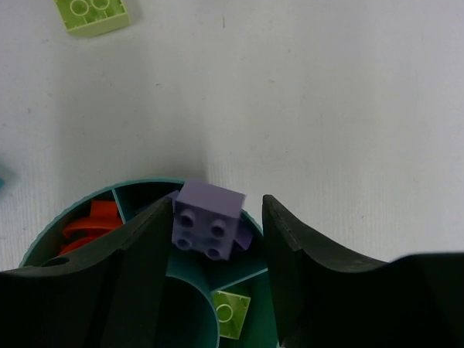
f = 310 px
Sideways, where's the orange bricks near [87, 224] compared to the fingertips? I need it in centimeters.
That's 7.8 cm left.
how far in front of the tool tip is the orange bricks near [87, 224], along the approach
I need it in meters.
Close to 0.007 m.
